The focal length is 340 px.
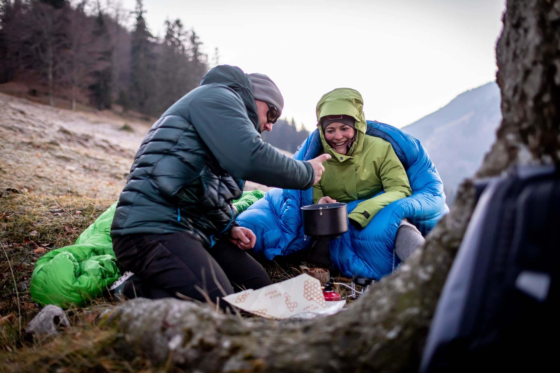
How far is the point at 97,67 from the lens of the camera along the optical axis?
29.3 meters

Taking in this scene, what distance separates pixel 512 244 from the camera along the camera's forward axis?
0.93 metres

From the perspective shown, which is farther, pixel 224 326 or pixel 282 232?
pixel 282 232

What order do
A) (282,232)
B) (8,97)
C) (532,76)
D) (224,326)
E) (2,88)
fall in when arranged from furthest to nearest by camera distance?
(2,88) > (8,97) > (282,232) > (224,326) > (532,76)

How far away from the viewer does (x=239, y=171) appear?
2.06 meters

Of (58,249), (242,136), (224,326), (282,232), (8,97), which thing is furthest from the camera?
(8,97)

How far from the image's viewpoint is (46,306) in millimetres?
2109

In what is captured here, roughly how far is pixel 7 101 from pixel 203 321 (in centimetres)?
1584

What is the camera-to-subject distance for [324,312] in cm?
184

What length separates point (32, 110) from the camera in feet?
45.4

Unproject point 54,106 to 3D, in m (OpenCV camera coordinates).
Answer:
(-16.58, -5.89, 24.94)

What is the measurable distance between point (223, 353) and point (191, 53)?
38.5m

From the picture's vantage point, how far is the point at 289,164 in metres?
2.14

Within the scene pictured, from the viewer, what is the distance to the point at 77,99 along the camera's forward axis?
28781 mm

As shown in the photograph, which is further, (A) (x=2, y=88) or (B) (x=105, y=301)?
(A) (x=2, y=88)

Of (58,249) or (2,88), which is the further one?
(2,88)

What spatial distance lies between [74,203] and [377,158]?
3848mm

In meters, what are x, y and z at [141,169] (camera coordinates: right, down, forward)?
(-0.87, -0.10, 2.14)

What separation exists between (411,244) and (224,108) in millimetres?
1909

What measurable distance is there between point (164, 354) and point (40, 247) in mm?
2973

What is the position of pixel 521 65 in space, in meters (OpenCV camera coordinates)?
(0.78, -0.39, 1.09)

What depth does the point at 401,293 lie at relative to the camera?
109cm

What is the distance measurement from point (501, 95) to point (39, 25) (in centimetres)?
3384
